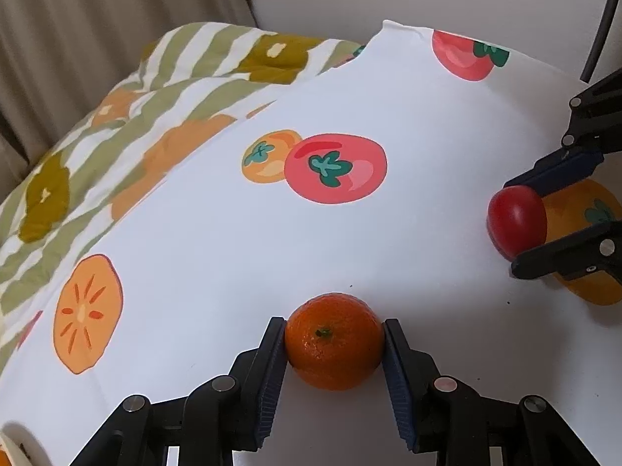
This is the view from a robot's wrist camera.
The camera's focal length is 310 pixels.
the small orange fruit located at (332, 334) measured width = 3 cm
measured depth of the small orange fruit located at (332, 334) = 10 cm
